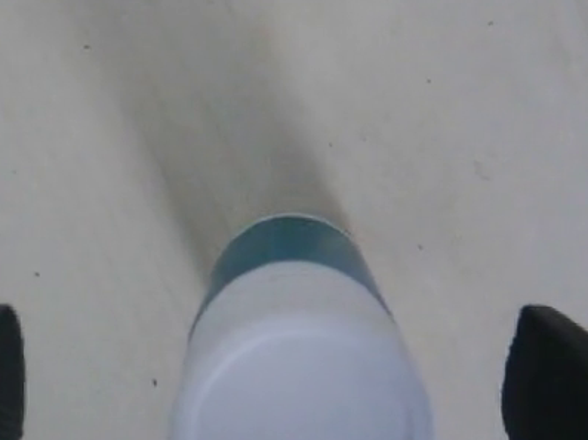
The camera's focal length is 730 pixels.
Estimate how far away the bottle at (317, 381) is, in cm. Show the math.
Actual span: about 3.2 cm
Endpoints: (181, 381), (421, 381)
Span in pixels = 421 - 181 = 240 px
Distance from the camera = focal length * actual span / span in pixels = 730 * 3.2 / 240 = 9.7 cm
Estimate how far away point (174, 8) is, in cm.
16.6
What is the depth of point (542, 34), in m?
0.165
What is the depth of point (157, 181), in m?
0.170
